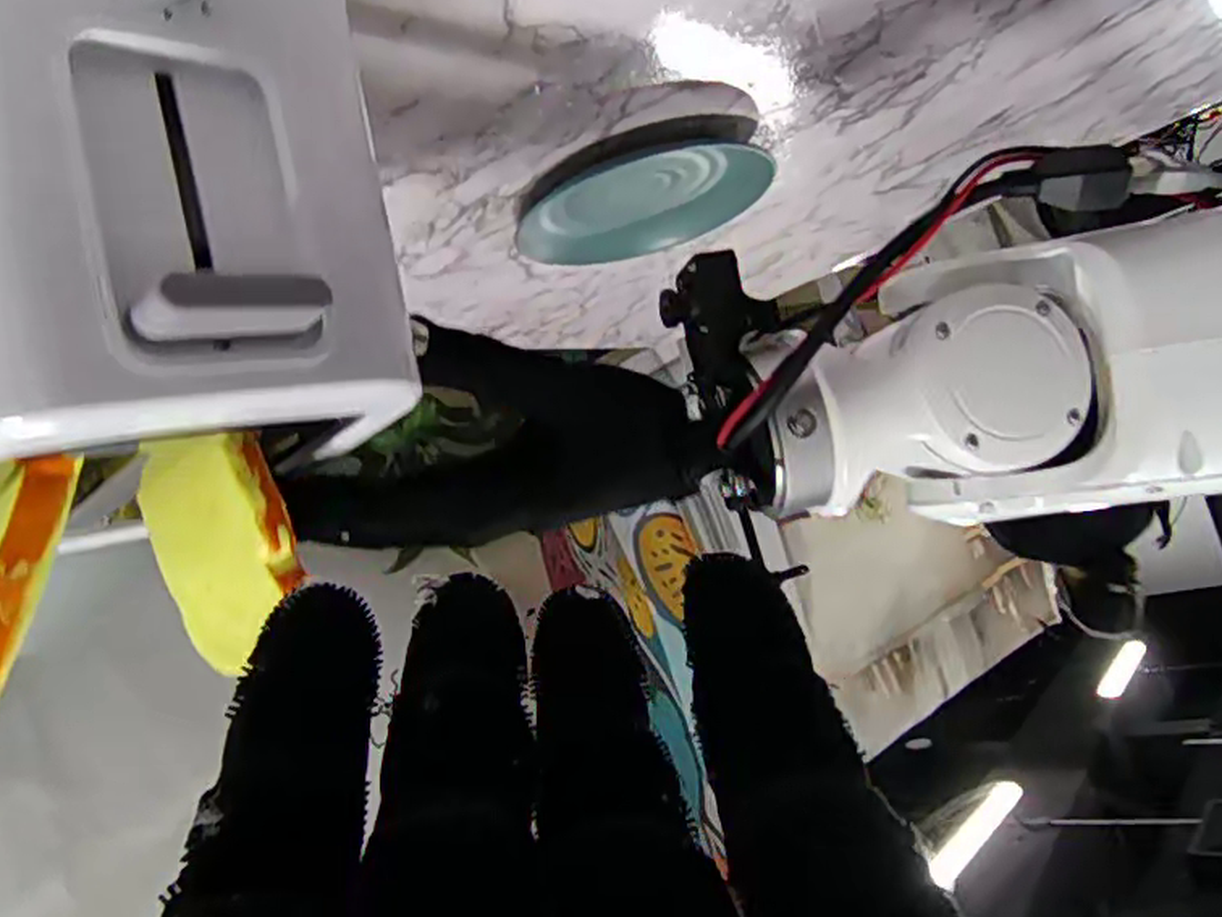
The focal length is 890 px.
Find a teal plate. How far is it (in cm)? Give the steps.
Location: (660, 196)
Edges: (516, 245), (773, 162)
Span in the image = sqrt((773 - 516)^2 + (245 - 162)^2) = 270 px
Real span ≈ 18.0 cm
Depth = focal length * real span / span in the image = 890 * 18.0 / 270 = 59.3 cm
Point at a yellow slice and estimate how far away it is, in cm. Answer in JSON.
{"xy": [13, 540], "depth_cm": 23.6}
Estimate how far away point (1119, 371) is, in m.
0.337
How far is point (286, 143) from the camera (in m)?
0.248
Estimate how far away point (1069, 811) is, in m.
4.235
